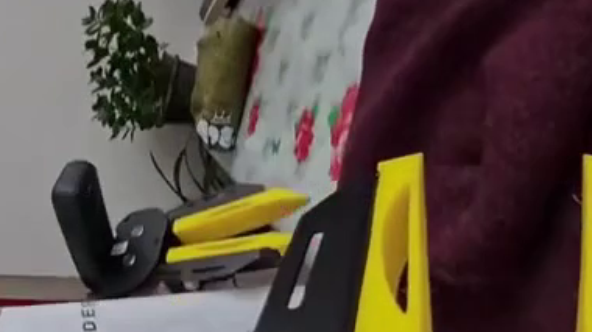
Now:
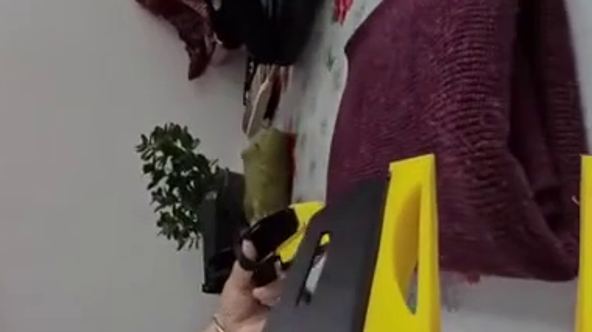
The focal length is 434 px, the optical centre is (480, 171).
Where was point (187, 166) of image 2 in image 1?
[134, 46]
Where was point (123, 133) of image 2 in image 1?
[71, 4]
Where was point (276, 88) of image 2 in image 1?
out of view
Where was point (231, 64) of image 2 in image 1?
out of view
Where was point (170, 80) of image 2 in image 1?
out of view
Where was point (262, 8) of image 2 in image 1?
out of view
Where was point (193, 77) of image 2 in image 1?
out of view
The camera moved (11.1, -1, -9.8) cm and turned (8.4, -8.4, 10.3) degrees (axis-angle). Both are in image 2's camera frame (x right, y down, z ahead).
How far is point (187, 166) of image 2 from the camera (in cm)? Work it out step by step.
Match in image 1: (134, 46)
Lens distortion: too large to triangulate
Depth by eye ≈ 158.4 cm
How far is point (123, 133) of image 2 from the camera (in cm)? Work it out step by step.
Match in image 1: (71, 4)
Lens distortion: too large to triangulate
Depth by eye ≈ 179.5 cm
